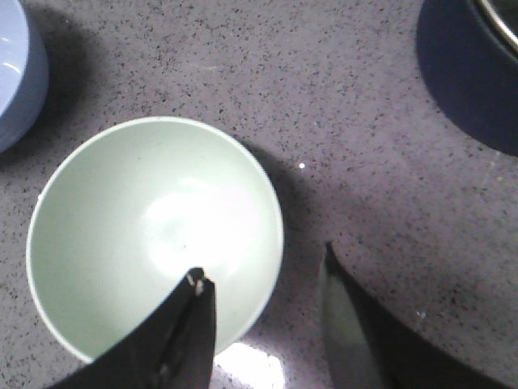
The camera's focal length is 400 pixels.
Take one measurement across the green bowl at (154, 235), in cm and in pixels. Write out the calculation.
True size ≈ 13.0 cm
Edges: (27, 244), (283, 231)
Size in the image = sqrt((283 - 27)^2 + (244 - 231)^2) = 256 px
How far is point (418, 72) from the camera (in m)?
0.263
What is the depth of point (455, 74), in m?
0.222
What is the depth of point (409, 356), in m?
0.069
